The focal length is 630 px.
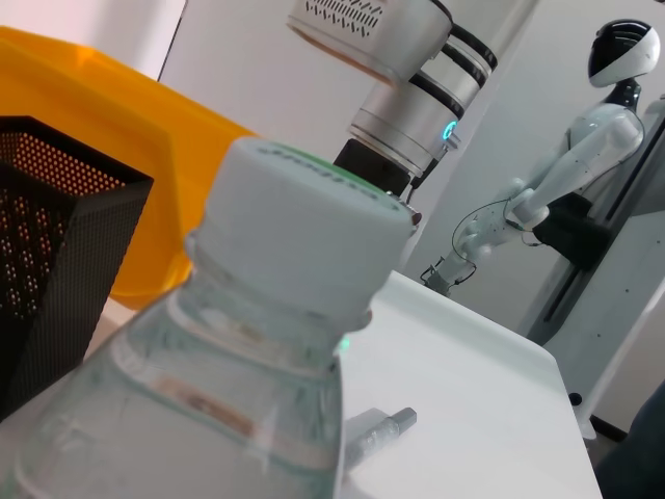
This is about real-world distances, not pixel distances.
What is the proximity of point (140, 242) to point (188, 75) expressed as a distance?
499 millimetres

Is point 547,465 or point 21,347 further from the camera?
point 547,465

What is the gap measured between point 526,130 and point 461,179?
28.8 cm

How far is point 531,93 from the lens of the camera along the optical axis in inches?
91.41

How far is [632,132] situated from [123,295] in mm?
1646

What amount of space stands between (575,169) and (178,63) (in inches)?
50.50

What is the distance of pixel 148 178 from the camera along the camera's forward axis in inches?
12.16

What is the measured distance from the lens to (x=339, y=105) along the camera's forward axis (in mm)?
804

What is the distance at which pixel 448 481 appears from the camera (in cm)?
39.1

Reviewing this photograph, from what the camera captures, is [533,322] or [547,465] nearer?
[547,465]

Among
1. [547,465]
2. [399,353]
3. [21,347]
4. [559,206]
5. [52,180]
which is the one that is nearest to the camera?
[21,347]

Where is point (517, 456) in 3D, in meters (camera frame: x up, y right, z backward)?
(-0.150, 0.141, -0.466)

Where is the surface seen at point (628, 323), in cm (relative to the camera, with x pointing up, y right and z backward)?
(-21.0, 88.7, -187.5)

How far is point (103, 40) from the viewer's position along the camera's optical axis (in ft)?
2.23

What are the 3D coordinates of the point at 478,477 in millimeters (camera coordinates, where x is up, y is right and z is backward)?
(-146, 99, -412)

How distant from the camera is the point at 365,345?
20.75 inches

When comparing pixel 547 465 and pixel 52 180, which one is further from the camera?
pixel 547 465

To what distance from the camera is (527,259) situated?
2373 millimetres

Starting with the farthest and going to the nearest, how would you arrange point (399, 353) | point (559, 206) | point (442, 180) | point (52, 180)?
point (559, 206), point (442, 180), point (399, 353), point (52, 180)

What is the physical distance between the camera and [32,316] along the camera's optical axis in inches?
10.14

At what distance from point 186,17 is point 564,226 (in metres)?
1.42

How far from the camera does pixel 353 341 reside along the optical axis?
52.6 cm

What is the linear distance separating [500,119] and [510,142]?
97 mm
